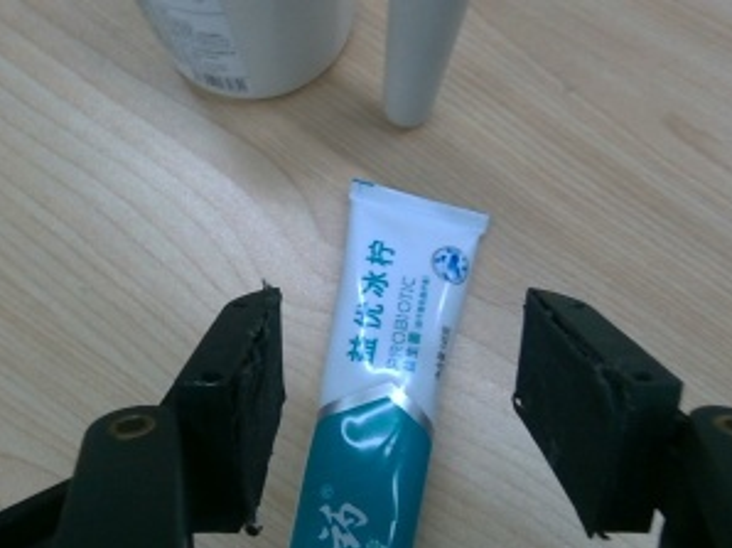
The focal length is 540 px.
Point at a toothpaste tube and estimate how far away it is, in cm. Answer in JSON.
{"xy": [413, 234], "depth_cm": 16.7}
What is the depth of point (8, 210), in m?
0.18
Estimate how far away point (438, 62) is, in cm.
15.1
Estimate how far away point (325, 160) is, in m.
0.18
